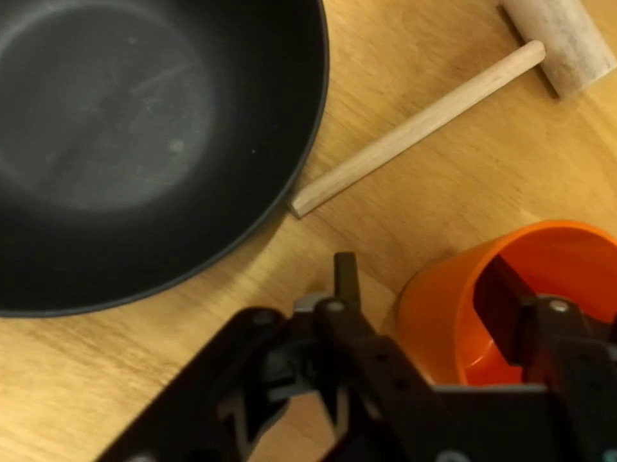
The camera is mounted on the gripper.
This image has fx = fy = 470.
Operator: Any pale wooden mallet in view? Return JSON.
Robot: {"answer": true}
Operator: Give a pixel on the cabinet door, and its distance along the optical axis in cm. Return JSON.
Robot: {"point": null, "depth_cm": null}
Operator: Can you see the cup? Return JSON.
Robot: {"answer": true}
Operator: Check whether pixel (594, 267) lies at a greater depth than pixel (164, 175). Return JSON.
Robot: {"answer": false}
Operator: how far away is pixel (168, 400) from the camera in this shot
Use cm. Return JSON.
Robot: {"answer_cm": 9.1}
